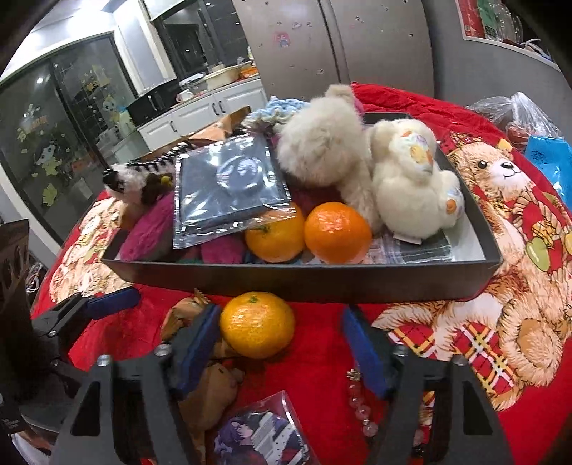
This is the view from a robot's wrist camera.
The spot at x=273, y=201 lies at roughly 0.125 m from the camera.
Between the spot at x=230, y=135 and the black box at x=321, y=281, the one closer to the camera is the black box at x=321, y=281.
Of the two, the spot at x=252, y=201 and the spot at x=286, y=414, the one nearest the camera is the spot at x=286, y=414.
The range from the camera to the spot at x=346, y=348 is 0.105 m.
